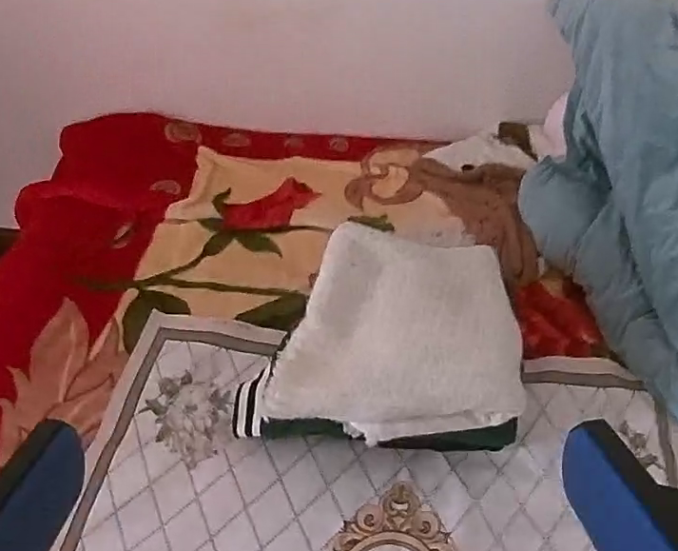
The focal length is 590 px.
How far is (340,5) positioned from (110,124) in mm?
600

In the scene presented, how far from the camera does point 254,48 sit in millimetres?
1144

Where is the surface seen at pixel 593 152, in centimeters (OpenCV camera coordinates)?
(43.7, -20.6, 91.5)

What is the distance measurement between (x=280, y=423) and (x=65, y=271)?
50.1 centimetres

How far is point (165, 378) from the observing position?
0.821 m

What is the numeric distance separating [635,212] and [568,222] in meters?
0.125

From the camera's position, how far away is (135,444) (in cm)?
73.9

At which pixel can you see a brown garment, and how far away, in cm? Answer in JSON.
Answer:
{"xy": [493, 198], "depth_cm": 106.1}

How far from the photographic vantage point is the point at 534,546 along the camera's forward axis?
2.078 feet

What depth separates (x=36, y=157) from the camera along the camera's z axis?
4.628 ft

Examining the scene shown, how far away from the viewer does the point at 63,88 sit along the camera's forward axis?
125.5 cm

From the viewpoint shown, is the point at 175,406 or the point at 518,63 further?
the point at 518,63

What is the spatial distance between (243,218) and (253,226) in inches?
1.15

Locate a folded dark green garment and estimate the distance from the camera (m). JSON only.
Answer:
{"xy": [440, 438], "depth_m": 0.696}

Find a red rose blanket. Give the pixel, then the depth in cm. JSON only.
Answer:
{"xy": [126, 274], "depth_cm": 96.4}

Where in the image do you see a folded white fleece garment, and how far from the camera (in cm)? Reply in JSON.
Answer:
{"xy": [402, 341], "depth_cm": 73.1}

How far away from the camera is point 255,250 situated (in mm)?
1014

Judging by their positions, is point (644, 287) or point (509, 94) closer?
point (644, 287)

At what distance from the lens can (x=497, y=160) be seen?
3.638 feet

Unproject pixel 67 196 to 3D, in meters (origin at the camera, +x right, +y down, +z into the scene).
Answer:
(-0.547, -0.157, 1.082)
